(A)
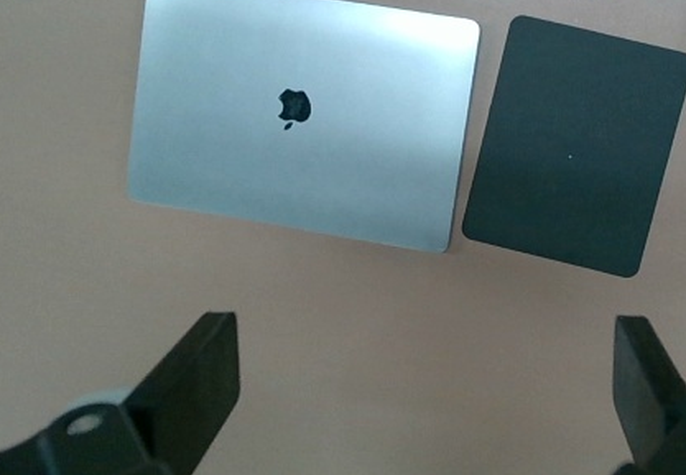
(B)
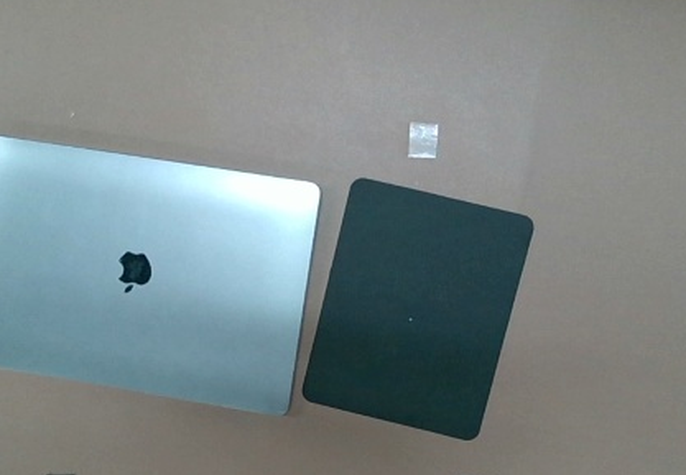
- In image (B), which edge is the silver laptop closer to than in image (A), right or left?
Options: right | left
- left
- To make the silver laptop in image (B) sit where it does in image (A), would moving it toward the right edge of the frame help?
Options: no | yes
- yes
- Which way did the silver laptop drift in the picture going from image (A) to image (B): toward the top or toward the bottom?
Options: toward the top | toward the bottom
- toward the bottom
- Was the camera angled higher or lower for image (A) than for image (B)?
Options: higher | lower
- lower
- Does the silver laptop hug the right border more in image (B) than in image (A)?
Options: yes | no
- no
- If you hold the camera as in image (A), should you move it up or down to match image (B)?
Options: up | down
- up
